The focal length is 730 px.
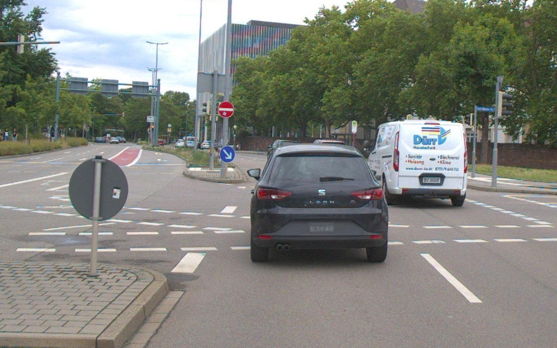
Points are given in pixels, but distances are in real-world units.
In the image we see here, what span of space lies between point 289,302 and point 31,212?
31.9 feet

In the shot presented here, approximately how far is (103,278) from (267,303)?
1.77 meters

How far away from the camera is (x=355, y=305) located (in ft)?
23.6

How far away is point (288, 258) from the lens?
8230 mm

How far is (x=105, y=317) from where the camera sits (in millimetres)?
6064

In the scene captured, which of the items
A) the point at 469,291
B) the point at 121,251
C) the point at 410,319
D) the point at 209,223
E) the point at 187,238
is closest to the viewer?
the point at 410,319

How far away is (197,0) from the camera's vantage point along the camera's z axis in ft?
191

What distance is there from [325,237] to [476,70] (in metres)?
43.3

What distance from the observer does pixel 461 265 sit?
364 inches

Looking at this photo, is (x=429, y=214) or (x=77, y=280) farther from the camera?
(x=429, y=214)

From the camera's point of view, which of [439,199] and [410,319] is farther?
[439,199]

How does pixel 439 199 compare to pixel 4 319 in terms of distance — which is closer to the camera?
pixel 4 319

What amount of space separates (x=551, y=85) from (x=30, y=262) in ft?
208

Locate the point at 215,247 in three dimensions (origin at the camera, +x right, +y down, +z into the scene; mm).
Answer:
(-919, 1037, 10855)

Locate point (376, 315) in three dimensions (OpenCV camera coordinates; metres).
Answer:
(0.90, 1.23, 6.64)

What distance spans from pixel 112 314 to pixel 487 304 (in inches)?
140

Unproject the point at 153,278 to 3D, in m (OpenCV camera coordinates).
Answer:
(-1.30, 1.03, 7.73)

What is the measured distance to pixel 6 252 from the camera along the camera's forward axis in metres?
10.0

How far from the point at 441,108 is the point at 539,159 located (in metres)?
10.3

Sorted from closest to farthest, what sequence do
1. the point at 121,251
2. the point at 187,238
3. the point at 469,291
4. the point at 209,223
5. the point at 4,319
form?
the point at 4,319
the point at 469,291
the point at 121,251
the point at 187,238
the point at 209,223

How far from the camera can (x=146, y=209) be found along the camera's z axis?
1647 centimetres

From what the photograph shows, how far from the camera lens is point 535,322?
21.0 ft

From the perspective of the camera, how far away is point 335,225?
26.6 feet
